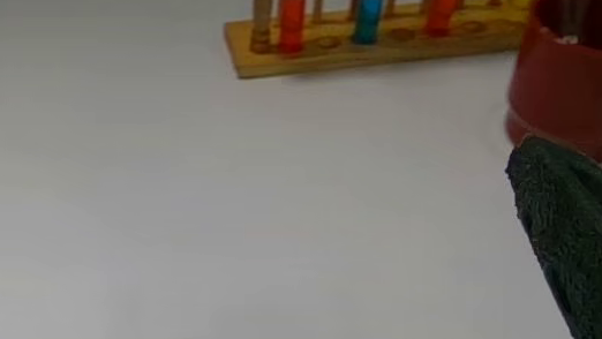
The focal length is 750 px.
The point at (358,140) has a depth from the camera of 51 cm.
From the viewpoint of this photo, the point at (165,273) is 41 cm away.
The point at (561,44) is at a depth of 46 cm.
When the point at (472,141) and the point at (99,300) are compared by distance to the camera, the closer is the point at (99,300).
The point at (127,236) is at a depth of 43 cm.
